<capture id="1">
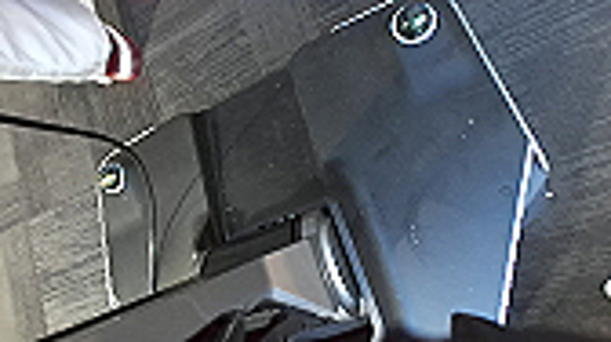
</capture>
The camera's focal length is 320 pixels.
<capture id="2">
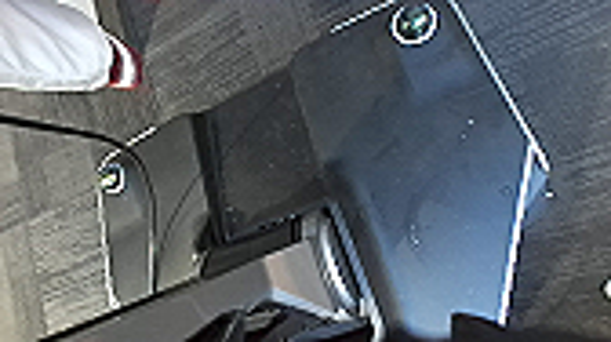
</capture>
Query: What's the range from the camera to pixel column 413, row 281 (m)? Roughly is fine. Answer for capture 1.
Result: around 0.39 m
